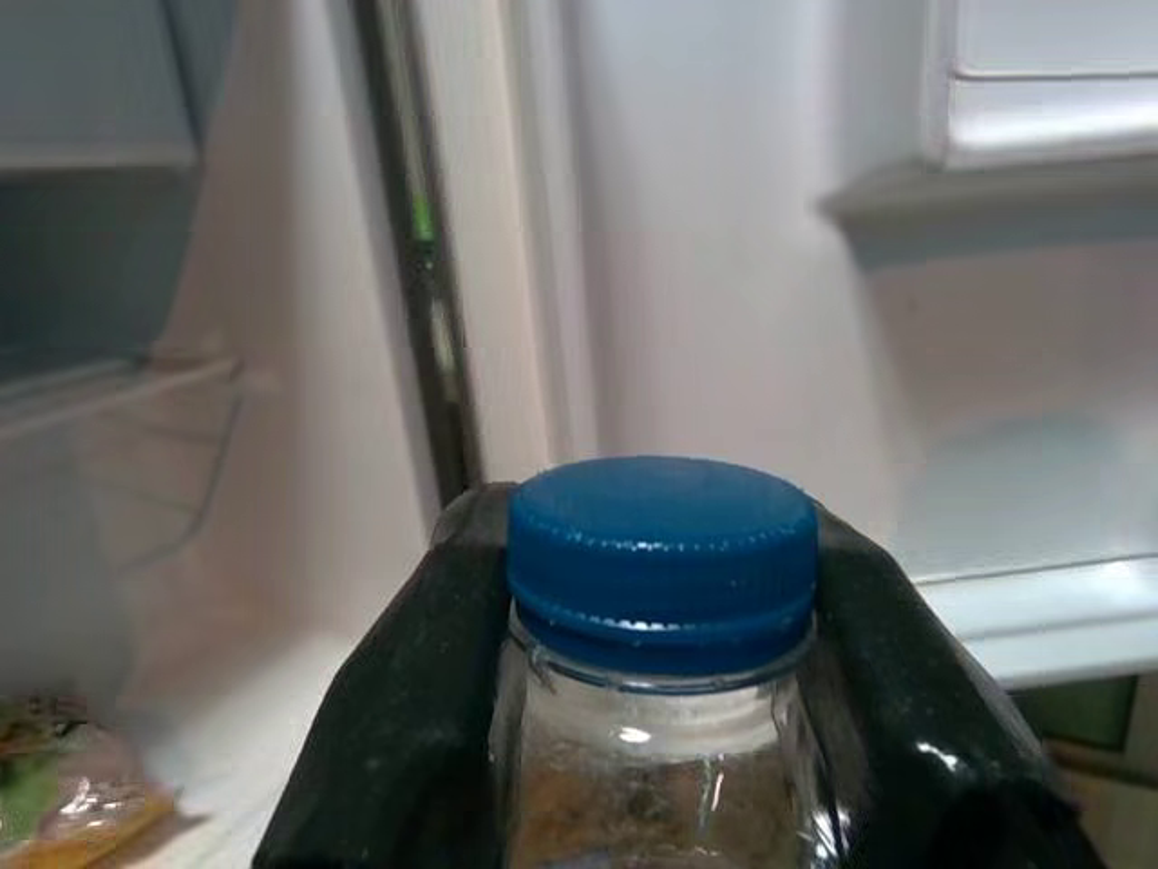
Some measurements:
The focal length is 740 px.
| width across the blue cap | 0.028m |
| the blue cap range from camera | 0.061m |
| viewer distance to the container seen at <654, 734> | 0.066m |
